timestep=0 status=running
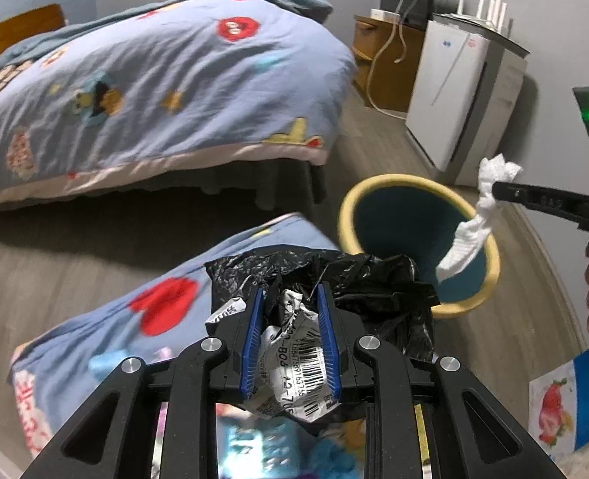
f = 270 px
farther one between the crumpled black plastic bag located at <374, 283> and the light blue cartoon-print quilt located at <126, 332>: The light blue cartoon-print quilt
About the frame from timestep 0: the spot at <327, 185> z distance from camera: 82.4 centimeters
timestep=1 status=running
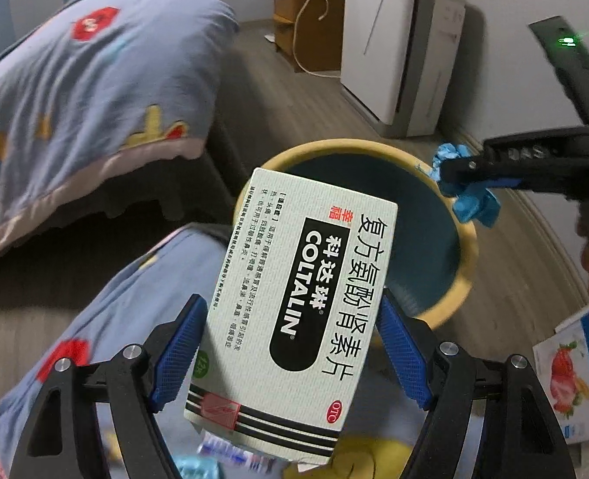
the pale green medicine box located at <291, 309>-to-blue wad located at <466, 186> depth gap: 6.6 centimeters
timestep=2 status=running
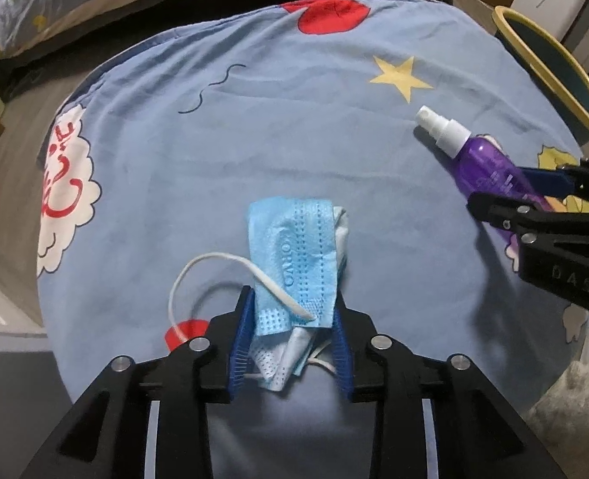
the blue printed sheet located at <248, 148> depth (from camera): 15.4 centimeters
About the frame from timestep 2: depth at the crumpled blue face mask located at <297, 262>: 11.1 centimeters
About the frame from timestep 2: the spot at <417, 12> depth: 19.5 centimeters
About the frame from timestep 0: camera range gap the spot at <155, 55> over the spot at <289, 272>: 22.1 centimeters
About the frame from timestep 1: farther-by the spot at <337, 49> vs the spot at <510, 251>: 51.7 centimeters
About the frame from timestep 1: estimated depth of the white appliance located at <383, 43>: 59.7 centimeters
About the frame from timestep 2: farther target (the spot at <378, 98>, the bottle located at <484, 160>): The spot at <378, 98>
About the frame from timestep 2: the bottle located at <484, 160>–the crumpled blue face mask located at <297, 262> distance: 12.7 centimeters
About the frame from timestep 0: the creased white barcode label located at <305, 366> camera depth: 10.4 centimeters
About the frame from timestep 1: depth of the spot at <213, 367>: 9.8 centimeters
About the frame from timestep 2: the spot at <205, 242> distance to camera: 13.8 centimeters
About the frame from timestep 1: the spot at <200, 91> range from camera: 23.0 centimeters
